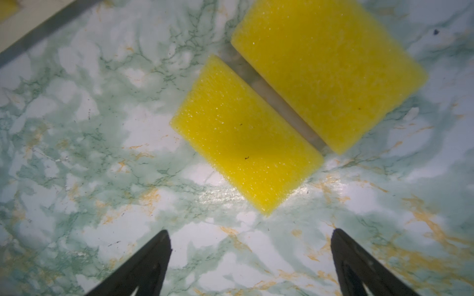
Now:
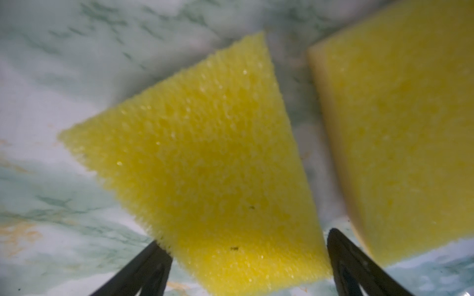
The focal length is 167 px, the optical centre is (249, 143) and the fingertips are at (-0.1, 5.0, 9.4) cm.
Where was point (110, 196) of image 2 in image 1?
[183, 160]
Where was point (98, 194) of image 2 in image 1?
[178, 161]
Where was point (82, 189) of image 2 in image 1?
[172, 160]
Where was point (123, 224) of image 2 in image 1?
[191, 179]
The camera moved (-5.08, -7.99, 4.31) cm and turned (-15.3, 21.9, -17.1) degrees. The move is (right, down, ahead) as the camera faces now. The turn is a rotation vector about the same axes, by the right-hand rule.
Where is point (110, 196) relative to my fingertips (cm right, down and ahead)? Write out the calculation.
Same point in image 1: (183, 160)
Lens distortion: small
Corrected for the turn = (183, 160) rotated by (15.3, -21.9, 17.1) degrees = (92, 75)
Disparity in y = 75 - 196 = -121 px
Pixels from centre = 75 - 143 = -68 px
Depth = (focal length · move down - pixels from centre · move ahead) / disparity = (167 · (-7.99) - (-68) · 4.31) / (-121) = (-1334.33 - (-293.08)) / (-121) = -1041.25 / (-121) = 8.6 cm
Right of the camera ≈ -7.3 cm
Down from the camera ≈ 2.6 cm
Offset = (right, down, depth) - fingertips = (-7.3, 2.6, 8.6) - (-0.1, 5.0, 9.4) = (-7.2, -2.4, -0.8) cm
Between the fingers? no
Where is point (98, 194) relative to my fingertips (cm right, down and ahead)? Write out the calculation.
Same point in image 1: (178, 161)
Lens distortion: small
Corrected for the turn = (178, 161) rotated by (15.3, -21.9, 17.1) degrees = (84, 74)
Disparity in y = 74 - 194 = -120 px
Pixels from centre = 74 - 143 = -69 px
Depth = (focal length · move down - pixels from centre · move ahead) / disparity = (167 · (-7.99) - (-69) · 4.31) / (-120) = (-1334.33 - (-297.39)) / (-120) = -1036.94 / (-120) = 8.6 cm
Right of the camera ≈ -7.9 cm
Down from the camera ≈ 2.5 cm
Offset = (right, down, depth) - fingertips = (-7.9, 2.5, 8.6) - (-0.1, 5.0, 9.4) = (-7.8, -2.5, -0.8) cm
Between the fingers? no
